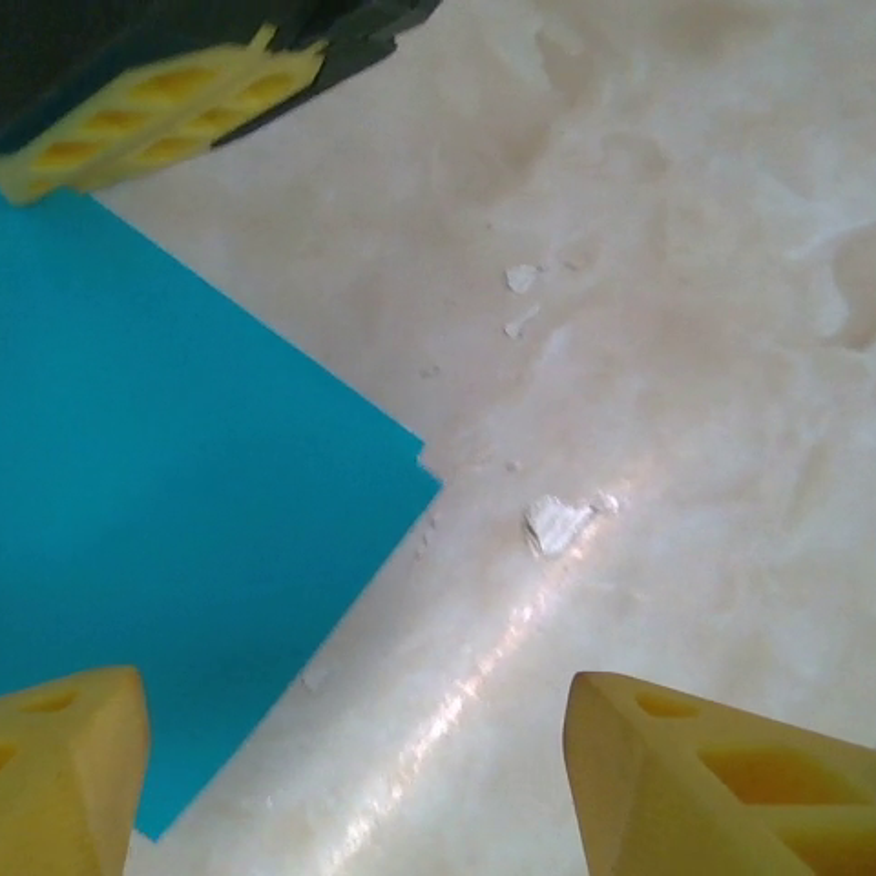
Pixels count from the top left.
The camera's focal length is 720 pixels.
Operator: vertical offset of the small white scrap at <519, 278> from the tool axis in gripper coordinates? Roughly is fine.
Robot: 3 cm up
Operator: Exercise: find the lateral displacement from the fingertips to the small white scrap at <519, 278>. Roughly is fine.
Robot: 4 cm right
